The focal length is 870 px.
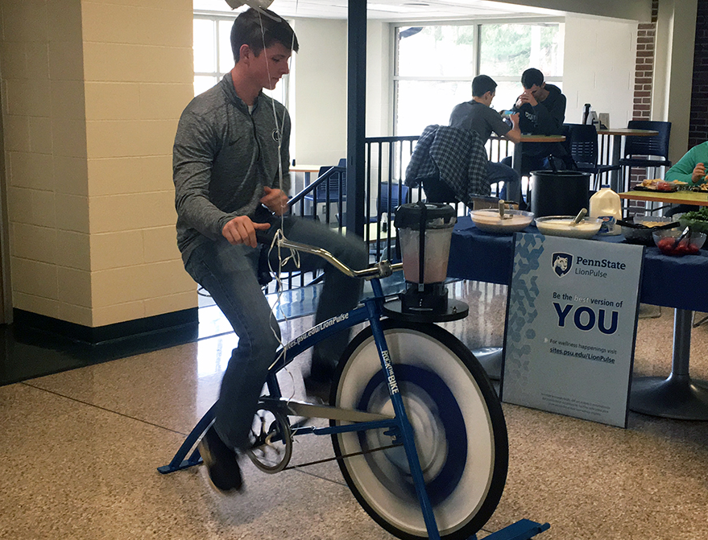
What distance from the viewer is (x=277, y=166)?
2.65 metres

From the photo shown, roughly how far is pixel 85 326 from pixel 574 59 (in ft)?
26.6

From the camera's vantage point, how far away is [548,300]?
3560 millimetres

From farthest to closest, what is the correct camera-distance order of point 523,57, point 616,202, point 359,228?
1. point 523,57
2. point 359,228
3. point 616,202

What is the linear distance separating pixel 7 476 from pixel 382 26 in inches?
490

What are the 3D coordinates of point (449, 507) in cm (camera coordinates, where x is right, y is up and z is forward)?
(25, -63, 230)

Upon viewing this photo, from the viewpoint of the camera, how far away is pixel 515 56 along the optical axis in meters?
13.3

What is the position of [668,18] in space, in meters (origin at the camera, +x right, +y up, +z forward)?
(3.69, 2.95, 10.21)

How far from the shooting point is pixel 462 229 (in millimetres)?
3918

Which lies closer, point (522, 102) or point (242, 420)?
point (242, 420)

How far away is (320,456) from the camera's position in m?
3.21

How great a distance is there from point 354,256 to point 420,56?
12.4m

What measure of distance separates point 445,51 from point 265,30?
12289 millimetres

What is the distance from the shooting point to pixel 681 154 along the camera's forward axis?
33.4 ft

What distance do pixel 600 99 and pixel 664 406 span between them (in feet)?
25.3

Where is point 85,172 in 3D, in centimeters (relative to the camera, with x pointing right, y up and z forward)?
(-135, 49, 439)

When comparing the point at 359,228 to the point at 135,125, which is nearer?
the point at 135,125

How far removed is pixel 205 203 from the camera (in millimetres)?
2359

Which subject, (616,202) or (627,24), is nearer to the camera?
(616,202)

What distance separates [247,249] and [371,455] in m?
0.71

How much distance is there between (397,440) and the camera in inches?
91.7

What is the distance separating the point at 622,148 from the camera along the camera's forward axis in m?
10.5

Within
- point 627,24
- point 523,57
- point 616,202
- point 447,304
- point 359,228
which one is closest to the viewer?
point 447,304
